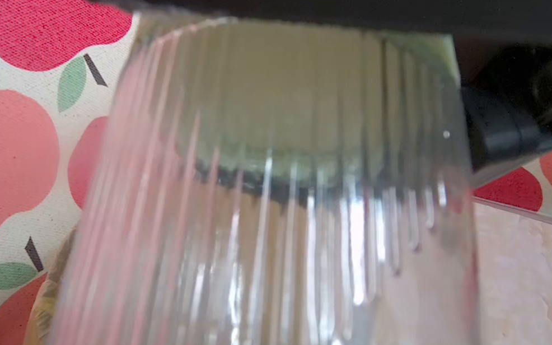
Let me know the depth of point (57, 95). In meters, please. 0.434 m
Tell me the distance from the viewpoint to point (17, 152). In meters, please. 0.408 m
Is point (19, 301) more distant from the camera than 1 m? No
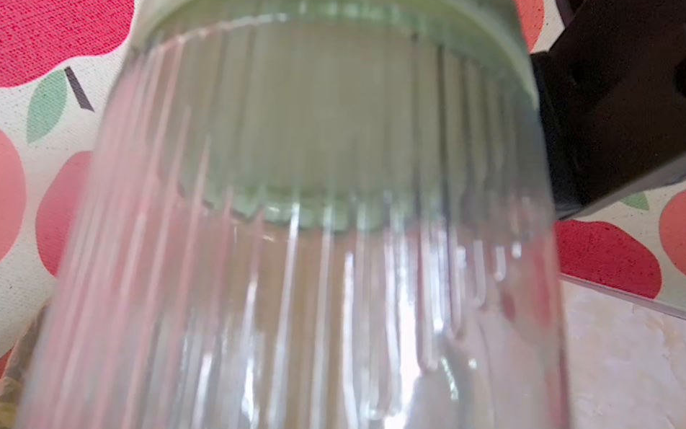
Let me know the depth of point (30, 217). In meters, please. 0.414 m
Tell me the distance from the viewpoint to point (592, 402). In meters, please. 0.505 m
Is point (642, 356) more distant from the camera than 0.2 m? Yes
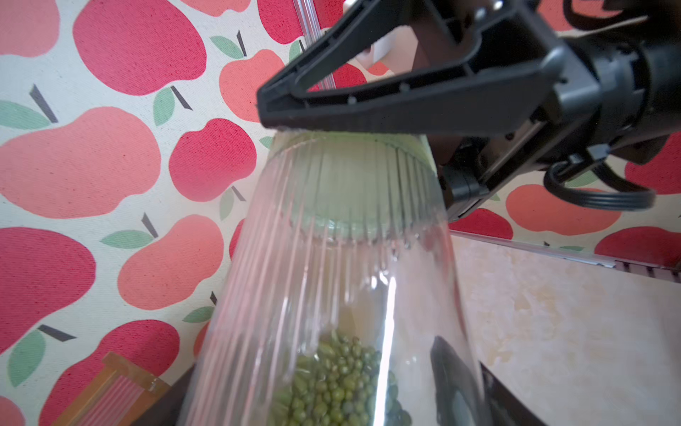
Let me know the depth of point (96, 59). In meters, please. 0.360 m
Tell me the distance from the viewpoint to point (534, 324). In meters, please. 0.440 m
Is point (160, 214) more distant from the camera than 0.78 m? No
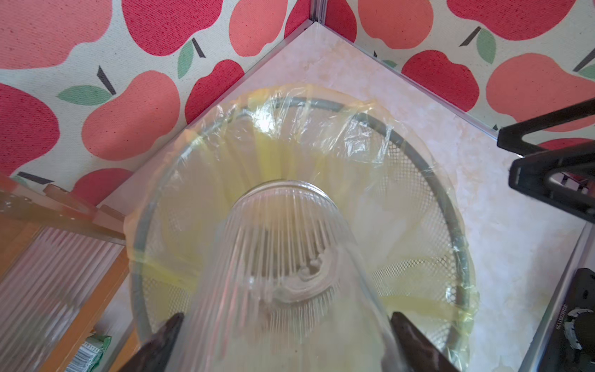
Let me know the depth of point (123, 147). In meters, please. 0.441 m
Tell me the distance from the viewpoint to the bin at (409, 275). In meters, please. 0.200 m
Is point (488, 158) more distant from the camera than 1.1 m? No
